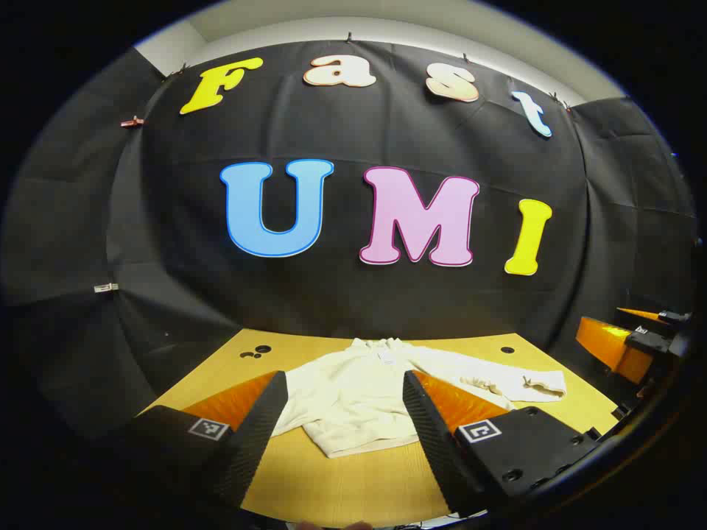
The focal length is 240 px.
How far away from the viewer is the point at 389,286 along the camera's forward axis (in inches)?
27.95

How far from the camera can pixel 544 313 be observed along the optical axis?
734 mm

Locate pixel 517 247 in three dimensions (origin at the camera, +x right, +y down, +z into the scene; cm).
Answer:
(55.4, -7.1, 65.7)

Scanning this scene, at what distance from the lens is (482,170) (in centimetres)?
59.4

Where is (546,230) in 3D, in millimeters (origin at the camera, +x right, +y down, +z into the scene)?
(694, -150, 632)

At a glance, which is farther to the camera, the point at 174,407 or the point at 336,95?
the point at 336,95

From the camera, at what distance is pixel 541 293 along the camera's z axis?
707 mm

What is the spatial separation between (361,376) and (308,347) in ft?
0.787

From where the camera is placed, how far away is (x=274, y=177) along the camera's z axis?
60.2 cm

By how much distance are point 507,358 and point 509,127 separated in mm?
886

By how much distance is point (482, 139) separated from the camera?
1.845 feet

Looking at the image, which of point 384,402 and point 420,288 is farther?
point 420,288

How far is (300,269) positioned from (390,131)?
1.759 feet

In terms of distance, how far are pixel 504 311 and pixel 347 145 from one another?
0.829 meters

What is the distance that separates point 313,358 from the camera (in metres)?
0.640

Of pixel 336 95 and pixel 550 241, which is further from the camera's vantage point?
pixel 550 241

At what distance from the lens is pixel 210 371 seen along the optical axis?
49.9 cm

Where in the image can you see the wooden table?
(349, 482)

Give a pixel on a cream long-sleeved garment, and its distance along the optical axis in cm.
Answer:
[349, 405], 42.3 cm
